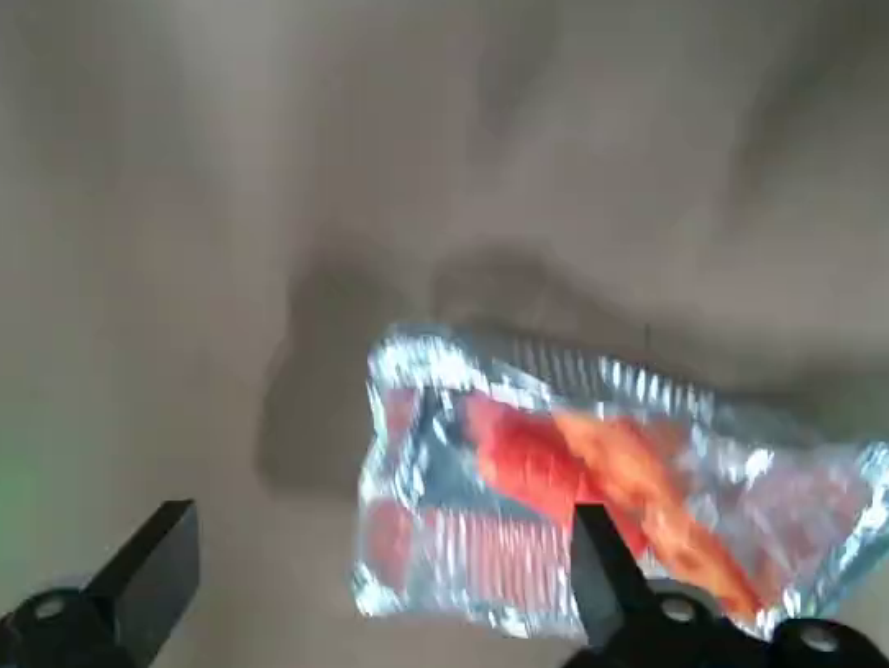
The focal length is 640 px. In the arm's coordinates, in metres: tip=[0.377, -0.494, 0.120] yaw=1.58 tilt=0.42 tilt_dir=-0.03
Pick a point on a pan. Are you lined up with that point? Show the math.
Pan: pixel (510, 555)
Spot straight below the gripper: (406, 332)
Error right in the image ≈ 0.047 m
Error up in the image ≈ -0.139 m
Image right, in the arm's axes = (cos(yaw), sin(yaw)) = (cos(1.58), sin(1.58)) = (-0.009, 1.000)
Image up, in the arm's axes = (-sin(yaw), cos(yaw)) = (-1.000, -0.009)
Move = error right × image right + error up × image up = 0.047 × (-0.009, 1.000) + (-0.139) × (-1.000, -0.009) = (0.139, 0.048) m
Target = tip + move = (0.377, -0.494) + (0.139, 0.048) = (0.516, -0.446) m
Length of the move = √(0.139² + 0.048²) = 0.147 m
Lined up (within 0.02 m)? 0.147 ≥ 0.02, so no
